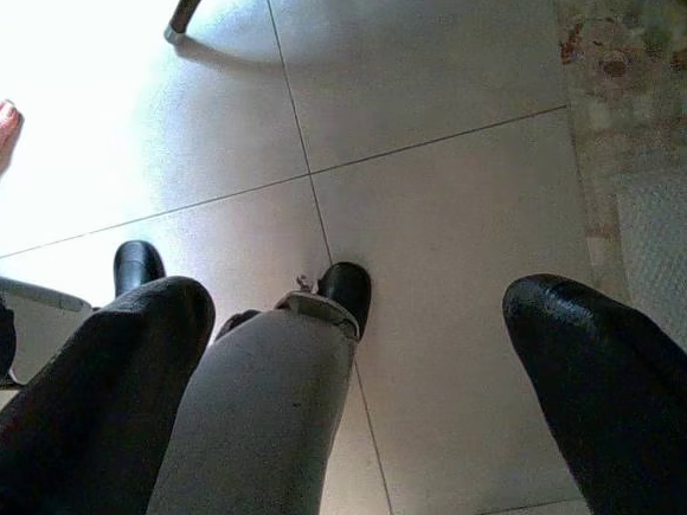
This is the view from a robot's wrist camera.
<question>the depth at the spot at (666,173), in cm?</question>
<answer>Its depth is about 59.0 cm.</answer>
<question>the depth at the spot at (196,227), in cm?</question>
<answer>Its depth is about 63.2 cm.</answer>
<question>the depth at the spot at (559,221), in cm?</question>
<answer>Its depth is about 60.6 cm.</answer>
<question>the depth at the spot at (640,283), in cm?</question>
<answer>Its depth is about 59.4 cm.</answer>
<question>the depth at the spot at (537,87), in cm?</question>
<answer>Its depth is about 59.9 cm.</answer>
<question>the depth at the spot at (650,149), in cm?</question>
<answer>Its depth is about 59.2 cm.</answer>
